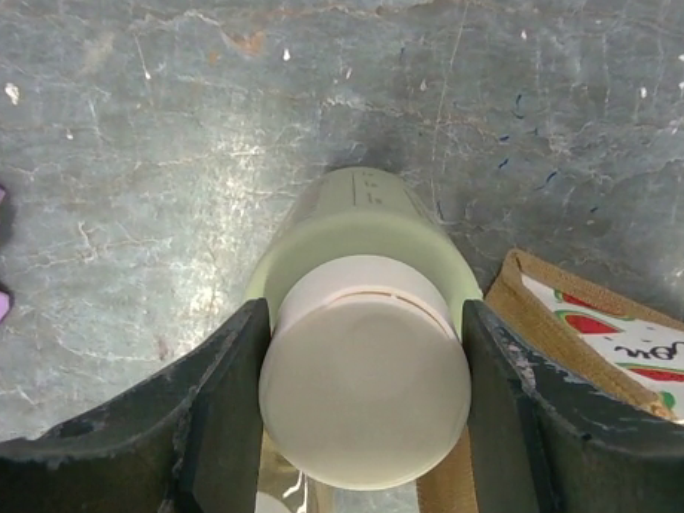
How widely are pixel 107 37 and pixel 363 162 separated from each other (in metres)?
0.145

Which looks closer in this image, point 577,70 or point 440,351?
point 440,351

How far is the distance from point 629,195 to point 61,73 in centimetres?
31.1

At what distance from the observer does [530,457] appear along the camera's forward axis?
0.039 metres

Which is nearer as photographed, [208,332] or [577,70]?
[577,70]

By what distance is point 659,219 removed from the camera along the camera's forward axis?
1.036ft

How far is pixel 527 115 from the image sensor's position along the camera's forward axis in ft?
0.993

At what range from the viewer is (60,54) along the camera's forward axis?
301 mm

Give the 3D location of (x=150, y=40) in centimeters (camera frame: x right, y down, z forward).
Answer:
(-9.8, -11.0, 29.8)

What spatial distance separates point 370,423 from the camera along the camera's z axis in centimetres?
12.1

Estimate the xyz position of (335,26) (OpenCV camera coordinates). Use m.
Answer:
(-0.003, -0.118, 0.293)

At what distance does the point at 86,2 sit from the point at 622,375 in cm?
29.8

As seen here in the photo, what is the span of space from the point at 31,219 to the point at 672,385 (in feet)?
1.052

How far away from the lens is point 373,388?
120mm

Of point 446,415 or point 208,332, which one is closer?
point 446,415

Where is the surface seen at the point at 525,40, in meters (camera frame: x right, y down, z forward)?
(0.096, -0.112, 0.292)

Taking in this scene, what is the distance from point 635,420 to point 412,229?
0.088 meters

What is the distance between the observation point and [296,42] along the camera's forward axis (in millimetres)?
296

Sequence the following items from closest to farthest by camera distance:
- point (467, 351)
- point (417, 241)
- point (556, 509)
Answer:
point (556, 509) < point (467, 351) < point (417, 241)

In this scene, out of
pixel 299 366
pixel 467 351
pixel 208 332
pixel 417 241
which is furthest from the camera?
pixel 208 332

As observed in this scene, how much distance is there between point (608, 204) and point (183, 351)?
257mm

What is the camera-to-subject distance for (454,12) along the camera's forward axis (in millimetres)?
290

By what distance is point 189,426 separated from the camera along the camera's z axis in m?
0.078
